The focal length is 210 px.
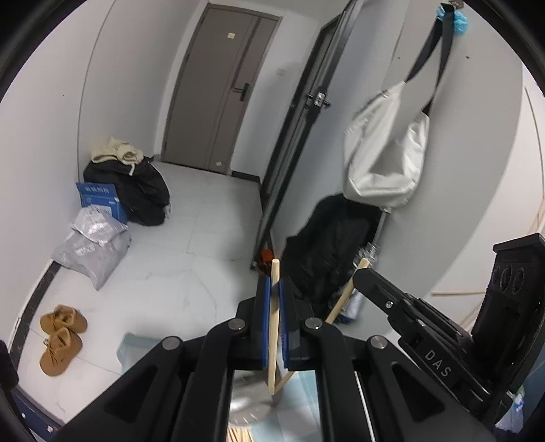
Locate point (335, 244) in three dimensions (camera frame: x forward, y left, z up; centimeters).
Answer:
(46.9, -14.4, -2.9)

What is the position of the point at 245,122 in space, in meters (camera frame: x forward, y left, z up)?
(2.076, 0.302, 1.207)

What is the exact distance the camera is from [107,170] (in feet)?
2.772

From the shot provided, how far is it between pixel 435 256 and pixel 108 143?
1637mm

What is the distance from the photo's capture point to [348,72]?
0.696 m

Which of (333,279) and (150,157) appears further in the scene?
(150,157)

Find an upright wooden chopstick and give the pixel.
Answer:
(274, 269)

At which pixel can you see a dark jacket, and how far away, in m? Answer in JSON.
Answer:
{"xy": [327, 252], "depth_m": 0.477}

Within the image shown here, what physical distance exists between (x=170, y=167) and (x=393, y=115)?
7.532 ft

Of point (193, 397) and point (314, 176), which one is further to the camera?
point (314, 176)

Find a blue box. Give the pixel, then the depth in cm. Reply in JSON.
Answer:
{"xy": [100, 201], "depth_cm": 88.2}

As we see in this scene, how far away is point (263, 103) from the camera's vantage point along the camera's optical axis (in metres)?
1.964

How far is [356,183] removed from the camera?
400 mm

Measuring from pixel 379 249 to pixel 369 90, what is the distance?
57.9 centimetres

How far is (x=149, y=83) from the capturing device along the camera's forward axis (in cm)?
124.1

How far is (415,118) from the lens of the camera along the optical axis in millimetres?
360

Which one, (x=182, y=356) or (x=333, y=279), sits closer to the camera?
(x=182, y=356)

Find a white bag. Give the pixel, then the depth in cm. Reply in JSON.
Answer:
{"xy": [385, 156], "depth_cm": 41.4}

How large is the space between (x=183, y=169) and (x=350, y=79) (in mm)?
1990

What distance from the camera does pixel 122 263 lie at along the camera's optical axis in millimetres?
914

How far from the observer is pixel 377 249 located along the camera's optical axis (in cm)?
48.6
